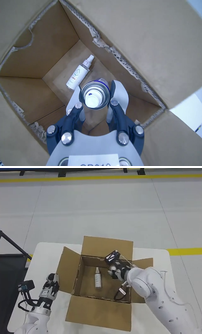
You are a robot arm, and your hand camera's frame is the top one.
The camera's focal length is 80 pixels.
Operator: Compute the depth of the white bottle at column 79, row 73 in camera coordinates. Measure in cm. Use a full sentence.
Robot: In camera coordinates, the white bottle at column 79, row 73 has a depth of 25.9 cm.
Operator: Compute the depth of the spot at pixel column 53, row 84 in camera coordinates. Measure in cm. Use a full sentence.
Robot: In camera coordinates, the spot at pixel column 53, row 84 has a depth of 29.9 cm.
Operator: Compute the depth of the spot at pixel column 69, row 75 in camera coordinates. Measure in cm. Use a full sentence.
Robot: In camera coordinates, the spot at pixel column 69, row 75 has a depth of 29.2 cm.
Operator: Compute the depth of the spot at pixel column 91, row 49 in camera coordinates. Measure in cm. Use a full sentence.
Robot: In camera coordinates, the spot at pixel column 91, row 49 has a depth of 25.5 cm.
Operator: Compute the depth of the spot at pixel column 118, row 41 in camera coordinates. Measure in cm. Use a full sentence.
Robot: In camera coordinates, the spot at pixel column 118, row 41 has a depth of 12.8 cm.
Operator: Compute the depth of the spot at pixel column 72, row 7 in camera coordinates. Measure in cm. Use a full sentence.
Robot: In camera coordinates, the spot at pixel column 72, row 7 has a depth of 13.4 cm.
